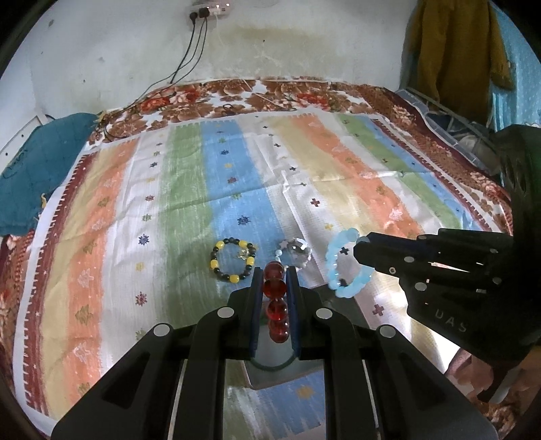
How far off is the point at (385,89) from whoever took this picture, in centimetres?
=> 91.4 centimeters
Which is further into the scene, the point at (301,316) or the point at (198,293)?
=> the point at (198,293)
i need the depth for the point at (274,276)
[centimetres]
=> 12.2 centimeters
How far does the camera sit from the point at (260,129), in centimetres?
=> 59.8 centimeters
